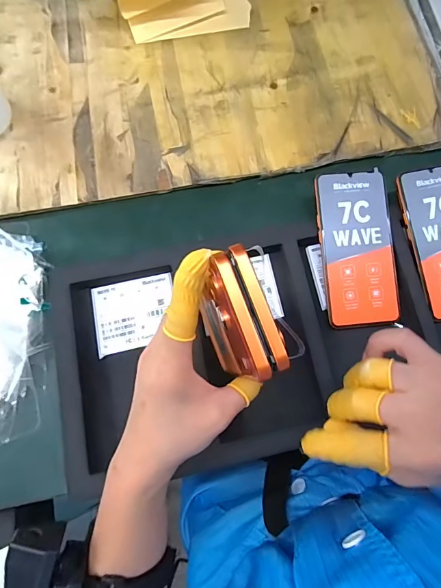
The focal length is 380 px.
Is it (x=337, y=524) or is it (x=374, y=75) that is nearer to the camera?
(x=337, y=524)

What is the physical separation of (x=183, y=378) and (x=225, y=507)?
0.346m

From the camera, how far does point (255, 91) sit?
0.486 m

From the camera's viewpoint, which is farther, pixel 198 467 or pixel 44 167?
pixel 44 167

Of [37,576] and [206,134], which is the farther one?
[206,134]

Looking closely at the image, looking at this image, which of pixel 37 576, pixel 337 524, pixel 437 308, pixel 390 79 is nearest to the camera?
pixel 37 576

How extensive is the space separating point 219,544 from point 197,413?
32.3 cm

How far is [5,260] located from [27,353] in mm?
99

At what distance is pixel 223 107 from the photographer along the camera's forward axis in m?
0.484

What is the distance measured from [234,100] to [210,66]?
0.061m

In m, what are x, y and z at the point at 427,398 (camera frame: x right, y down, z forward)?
(0.124, 0.062, 0.212)

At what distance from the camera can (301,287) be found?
0.386 meters

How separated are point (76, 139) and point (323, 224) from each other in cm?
31.0

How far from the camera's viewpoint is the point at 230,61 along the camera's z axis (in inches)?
19.81

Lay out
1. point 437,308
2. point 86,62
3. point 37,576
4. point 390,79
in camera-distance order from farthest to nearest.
point 86,62 > point 390,79 > point 437,308 > point 37,576

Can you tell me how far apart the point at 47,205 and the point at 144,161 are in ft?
0.388

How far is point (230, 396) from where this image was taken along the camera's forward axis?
10.50 inches

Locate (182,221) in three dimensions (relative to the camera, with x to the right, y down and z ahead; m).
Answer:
(-0.039, -0.083, 0.450)

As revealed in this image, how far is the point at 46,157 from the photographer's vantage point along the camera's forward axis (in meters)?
0.481

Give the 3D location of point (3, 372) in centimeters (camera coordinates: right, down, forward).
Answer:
(-20.6, 7.6, 40.9)

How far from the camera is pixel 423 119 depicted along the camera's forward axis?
0.444 metres

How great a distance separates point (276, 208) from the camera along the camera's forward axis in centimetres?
43.5

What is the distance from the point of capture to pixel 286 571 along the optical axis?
26.2 cm
